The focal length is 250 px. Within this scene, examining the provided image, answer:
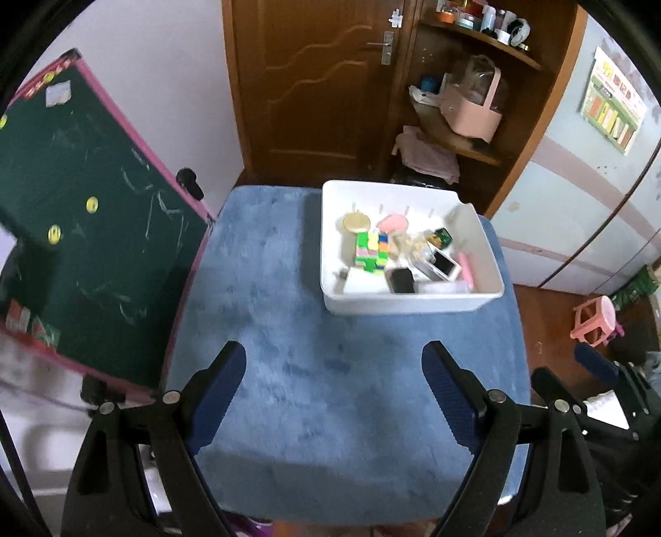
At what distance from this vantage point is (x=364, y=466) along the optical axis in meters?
0.293

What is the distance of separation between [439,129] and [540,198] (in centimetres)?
48.4

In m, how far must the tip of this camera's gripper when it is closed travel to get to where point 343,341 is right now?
0.273

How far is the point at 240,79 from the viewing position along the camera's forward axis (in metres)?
0.978

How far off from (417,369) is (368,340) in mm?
94

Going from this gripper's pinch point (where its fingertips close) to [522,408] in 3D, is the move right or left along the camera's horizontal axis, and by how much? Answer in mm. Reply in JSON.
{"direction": "right", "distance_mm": 67}

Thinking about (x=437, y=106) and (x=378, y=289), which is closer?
(x=378, y=289)

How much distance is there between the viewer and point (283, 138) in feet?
4.315

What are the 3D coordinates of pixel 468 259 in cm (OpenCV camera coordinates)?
(28.1, -3.3, 46.9)

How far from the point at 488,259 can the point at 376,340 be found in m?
0.254

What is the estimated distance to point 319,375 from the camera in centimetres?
36.4

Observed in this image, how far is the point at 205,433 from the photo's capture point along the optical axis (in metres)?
0.068

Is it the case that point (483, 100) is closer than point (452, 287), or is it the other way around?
point (452, 287)

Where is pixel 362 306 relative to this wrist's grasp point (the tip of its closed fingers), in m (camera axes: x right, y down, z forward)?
(0.048, 0.011, 0.251)

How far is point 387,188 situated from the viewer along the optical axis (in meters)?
0.469

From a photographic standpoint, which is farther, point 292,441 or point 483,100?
point 483,100

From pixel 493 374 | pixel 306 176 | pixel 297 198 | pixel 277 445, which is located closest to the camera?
pixel 277 445

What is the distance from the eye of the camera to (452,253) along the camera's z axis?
0.495 meters

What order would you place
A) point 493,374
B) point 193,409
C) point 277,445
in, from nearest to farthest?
point 193,409 < point 277,445 < point 493,374

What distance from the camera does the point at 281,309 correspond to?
1.360 ft

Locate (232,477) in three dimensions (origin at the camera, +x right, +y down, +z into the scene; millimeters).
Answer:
(-147, 300, 268)

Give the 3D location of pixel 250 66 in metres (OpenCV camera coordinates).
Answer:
(-0.411, -1.061, 0.914)

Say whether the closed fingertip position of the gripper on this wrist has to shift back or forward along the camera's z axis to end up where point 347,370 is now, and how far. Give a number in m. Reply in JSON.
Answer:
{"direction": "forward", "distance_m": 0.240}

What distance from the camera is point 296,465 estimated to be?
0.290m

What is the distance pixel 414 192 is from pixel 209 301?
0.443m

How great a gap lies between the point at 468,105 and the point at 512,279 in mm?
1028

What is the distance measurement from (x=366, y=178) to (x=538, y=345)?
57.99 inches
